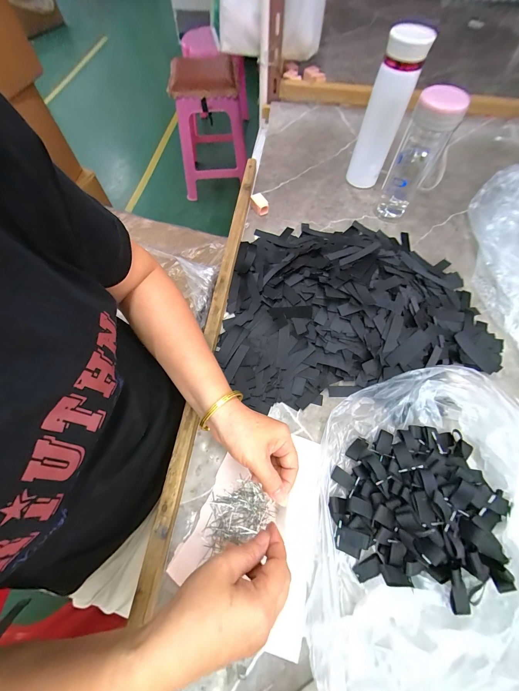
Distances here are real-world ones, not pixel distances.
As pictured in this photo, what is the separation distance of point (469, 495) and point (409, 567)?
0.098 meters

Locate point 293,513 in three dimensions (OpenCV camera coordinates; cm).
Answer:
(4.1, 20.5, 32.5)

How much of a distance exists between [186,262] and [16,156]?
0.567m

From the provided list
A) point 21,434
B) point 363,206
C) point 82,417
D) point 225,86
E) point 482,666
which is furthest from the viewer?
point 225,86

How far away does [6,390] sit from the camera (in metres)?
0.182

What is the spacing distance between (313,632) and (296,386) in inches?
9.81

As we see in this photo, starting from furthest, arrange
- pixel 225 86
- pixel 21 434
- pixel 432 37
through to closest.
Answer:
pixel 225 86 → pixel 432 37 → pixel 21 434

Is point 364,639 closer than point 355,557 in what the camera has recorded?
Yes

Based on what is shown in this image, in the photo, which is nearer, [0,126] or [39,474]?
[0,126]

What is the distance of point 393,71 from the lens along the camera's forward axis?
16.98 inches

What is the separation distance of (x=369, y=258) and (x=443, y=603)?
16.36 inches

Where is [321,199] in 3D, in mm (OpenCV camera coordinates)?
(129, -306, 559)

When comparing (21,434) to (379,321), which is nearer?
(21,434)

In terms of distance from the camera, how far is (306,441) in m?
0.348

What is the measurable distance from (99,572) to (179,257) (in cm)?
64.4

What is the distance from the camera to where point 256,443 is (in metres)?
0.272

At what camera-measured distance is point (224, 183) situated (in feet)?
4.728

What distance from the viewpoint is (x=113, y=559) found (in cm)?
34.6

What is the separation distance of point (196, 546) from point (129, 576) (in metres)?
0.123

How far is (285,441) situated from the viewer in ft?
0.945

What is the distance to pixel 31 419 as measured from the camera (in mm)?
189

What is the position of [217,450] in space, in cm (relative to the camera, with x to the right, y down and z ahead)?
(-5.4, 13.6, 34.7)

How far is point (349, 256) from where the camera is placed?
1.313 ft
